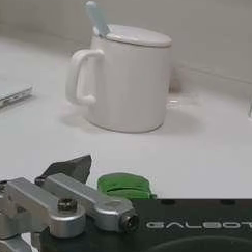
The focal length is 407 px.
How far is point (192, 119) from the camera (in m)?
0.479
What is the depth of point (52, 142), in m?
0.362
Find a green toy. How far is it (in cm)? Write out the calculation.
Pixel: (127, 183)
Edges: (97, 179), (152, 191)
Size in pixels = sqrt((152 - 97)**2 + (191 - 179)**2) = 56 px
Real size ~ 3.9 cm
Depth = focal length * real size / size in pixels = 407 * 3.9 / 56 = 28.3 cm
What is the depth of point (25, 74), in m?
0.547
